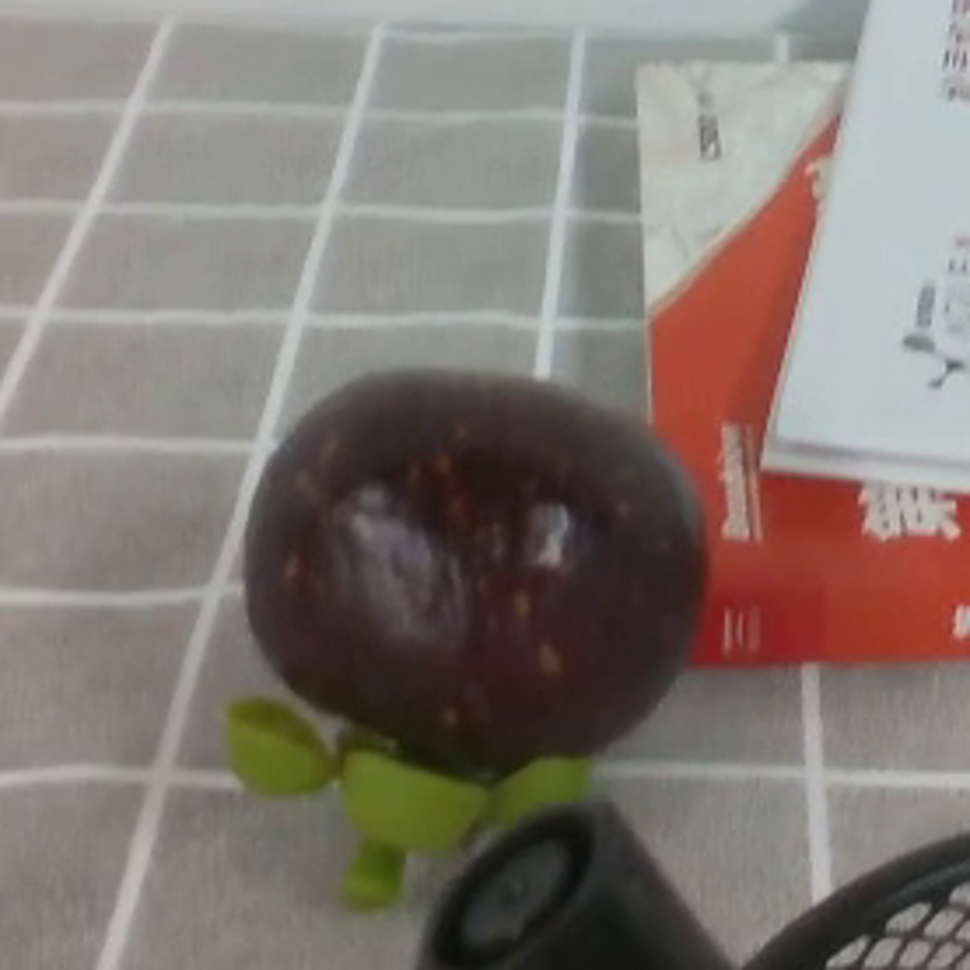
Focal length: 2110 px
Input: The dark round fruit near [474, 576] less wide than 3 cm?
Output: Nope.
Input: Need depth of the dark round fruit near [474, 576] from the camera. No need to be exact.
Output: Around 29 cm.
